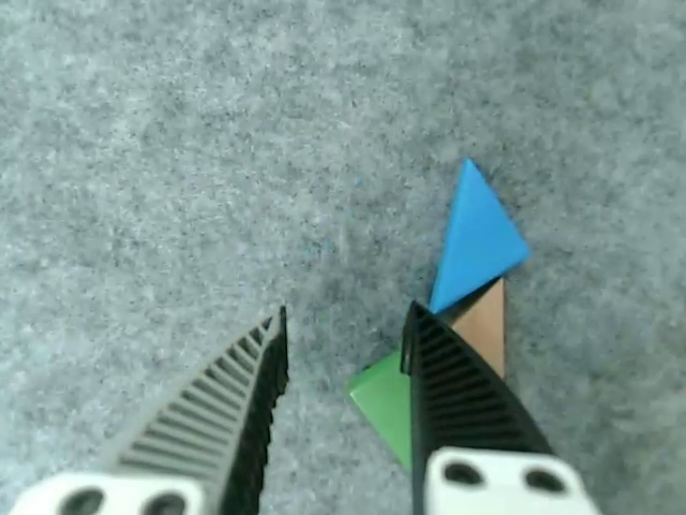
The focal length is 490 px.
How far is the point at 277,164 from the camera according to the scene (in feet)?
0.444

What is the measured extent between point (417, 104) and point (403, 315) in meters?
0.060

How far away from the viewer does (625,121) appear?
14.1 centimetres

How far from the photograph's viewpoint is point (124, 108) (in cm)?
13.2

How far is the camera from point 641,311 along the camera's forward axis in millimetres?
144

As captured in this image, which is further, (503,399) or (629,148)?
(629,148)

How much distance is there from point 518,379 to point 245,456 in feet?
0.293

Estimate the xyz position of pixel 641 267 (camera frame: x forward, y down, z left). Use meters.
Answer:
(0.143, 0.004, -0.091)

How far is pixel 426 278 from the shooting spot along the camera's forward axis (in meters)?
0.139

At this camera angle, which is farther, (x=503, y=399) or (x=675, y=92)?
(x=675, y=92)

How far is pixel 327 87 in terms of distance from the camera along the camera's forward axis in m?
0.135

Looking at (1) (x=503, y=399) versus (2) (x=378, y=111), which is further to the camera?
(2) (x=378, y=111)

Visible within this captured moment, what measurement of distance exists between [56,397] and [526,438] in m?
0.122

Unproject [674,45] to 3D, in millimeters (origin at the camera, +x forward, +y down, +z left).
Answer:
(141, -61, -100)

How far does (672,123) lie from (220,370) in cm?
14.4

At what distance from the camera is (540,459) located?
0.077m

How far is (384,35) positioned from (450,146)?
36mm

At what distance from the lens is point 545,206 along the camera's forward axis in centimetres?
14.1

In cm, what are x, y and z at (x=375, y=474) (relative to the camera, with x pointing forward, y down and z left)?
(14.1, 6.4, -1.3)

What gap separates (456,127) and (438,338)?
0.203 ft

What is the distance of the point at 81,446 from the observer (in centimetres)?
13.7
